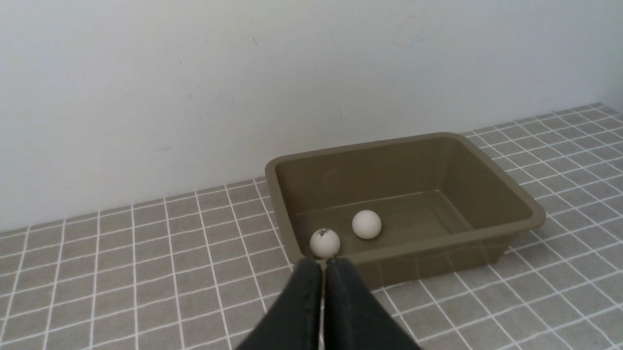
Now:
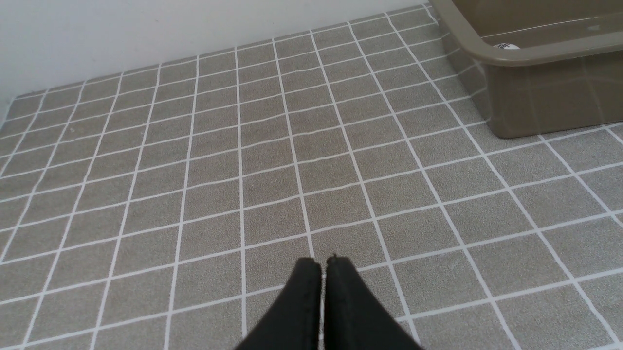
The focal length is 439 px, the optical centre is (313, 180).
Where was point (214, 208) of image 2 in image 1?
out of view
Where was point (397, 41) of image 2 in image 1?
[261, 206]
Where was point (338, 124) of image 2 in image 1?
[214, 285]
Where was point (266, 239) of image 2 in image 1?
out of view
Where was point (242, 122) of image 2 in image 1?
[138, 283]
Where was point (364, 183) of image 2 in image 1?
[229, 338]
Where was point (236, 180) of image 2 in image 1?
[133, 339]
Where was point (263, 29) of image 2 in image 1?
[156, 191]
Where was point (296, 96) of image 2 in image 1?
[182, 258]
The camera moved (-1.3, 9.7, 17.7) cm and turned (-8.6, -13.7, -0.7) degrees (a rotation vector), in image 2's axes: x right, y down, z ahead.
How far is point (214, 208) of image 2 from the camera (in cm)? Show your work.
Same point in image 1: out of view, so can't triangulate
Depth by eye ~ 34.8 cm
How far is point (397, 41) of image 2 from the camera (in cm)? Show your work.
Same point in image 1: (261, 206)
Lens distortion: small
Corrected for the turn = (261, 206) rotated by (8.6, 13.7, 0.7) degrees = (367, 140)
Disparity in y = 140 - 41 = 99 px
Pixels from centre = 140 - 180 = -40 px
Depth = (focal length * move down - pixels from centre * move ahead) / disparity = (439 * 9.7 - (-40) * 17.7) / 99 = (4258.3 - (-708)) / 99 = 4966.3 / 99 = 50.2 cm
